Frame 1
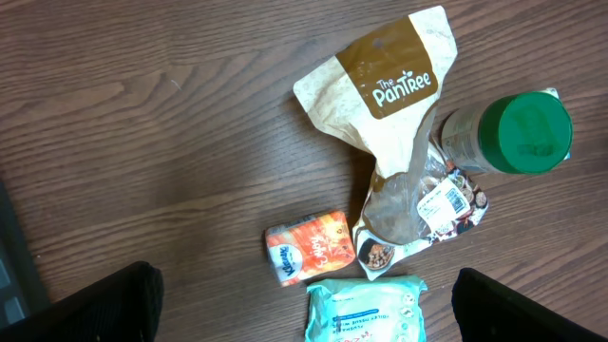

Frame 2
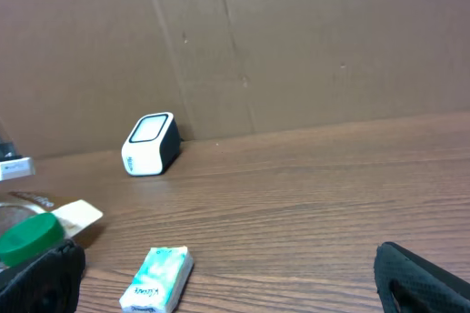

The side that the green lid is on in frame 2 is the left.
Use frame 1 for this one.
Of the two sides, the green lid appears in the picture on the right.
